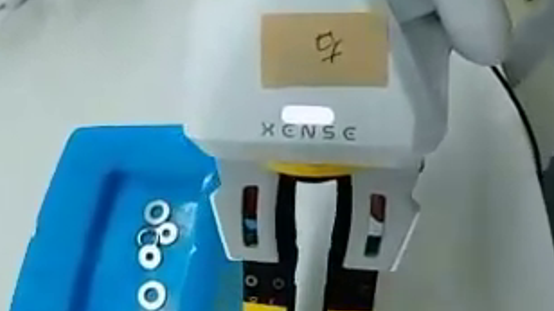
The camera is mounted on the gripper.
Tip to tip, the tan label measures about 0.025 metres.
